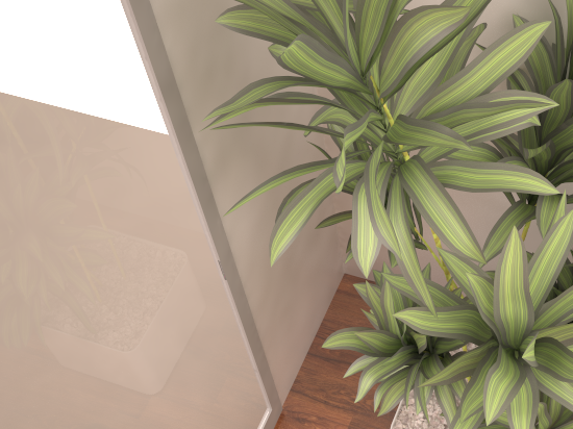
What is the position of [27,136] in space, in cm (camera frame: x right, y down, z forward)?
(-41, -12, 153)

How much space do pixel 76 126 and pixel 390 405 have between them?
103 cm

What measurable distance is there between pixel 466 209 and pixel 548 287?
1.16 metres

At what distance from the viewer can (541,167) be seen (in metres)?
2.15

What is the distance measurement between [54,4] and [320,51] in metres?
0.44

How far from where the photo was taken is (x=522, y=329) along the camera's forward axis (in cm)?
164

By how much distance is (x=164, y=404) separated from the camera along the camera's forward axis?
2.22 m

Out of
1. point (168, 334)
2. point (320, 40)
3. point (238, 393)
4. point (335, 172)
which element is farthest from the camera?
point (238, 393)

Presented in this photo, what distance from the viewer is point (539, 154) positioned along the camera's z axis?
6.60 ft

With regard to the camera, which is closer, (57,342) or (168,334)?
(57,342)

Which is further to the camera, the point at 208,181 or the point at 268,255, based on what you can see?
the point at 268,255

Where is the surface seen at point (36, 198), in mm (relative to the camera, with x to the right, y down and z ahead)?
(-414, -24, 1585)

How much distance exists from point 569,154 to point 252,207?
2.71 feet

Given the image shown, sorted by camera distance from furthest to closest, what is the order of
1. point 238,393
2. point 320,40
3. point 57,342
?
point 238,393, point 57,342, point 320,40

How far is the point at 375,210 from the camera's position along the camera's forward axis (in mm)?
1507

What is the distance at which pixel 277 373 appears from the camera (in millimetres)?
2978

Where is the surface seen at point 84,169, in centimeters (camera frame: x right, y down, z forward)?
(-36, -8, 169)

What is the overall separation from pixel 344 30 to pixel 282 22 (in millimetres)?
171

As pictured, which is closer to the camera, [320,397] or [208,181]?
[208,181]

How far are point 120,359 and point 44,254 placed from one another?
414mm

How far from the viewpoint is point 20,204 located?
60.9 inches

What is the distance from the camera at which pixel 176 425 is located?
2318 mm

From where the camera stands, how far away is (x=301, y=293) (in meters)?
3.01
